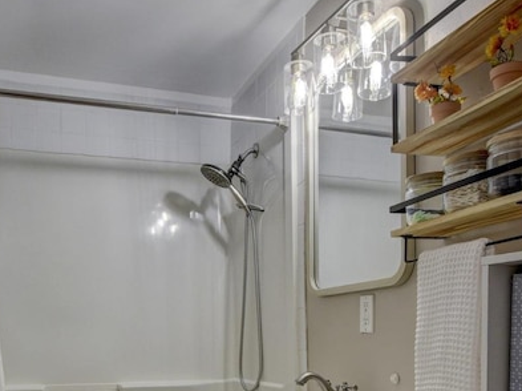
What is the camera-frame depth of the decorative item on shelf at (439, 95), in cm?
157.0
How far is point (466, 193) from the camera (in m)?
1.476
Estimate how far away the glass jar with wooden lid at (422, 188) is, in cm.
163.3
